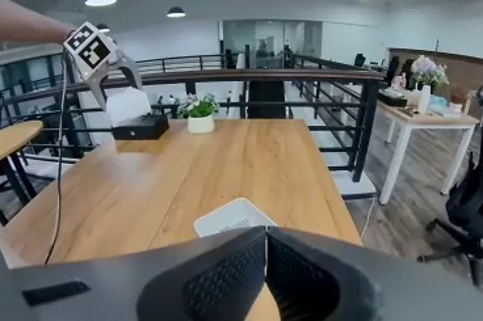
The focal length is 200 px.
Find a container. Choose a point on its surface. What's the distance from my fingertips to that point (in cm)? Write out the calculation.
Where the fingertips would meet: at (256, 225), depth ≈ 10.7 cm
Container: at (235, 216), depth ≈ 41.7 cm
Forward = object depth - fingertip depth = 41.7 - 10.7 = 31.0 cm
Right of the fingertips ≈ -6.7 cm
Down from the fingertips ≈ 13.4 cm
Straight-line distance = sqrt(forward^2 + right^2 + down^2) = sqrt(31.0^2 + (-6.7)^2 + 13.4^2) = 34.4 cm
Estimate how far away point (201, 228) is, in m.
0.36
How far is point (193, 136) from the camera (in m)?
0.86
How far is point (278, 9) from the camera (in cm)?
534.0
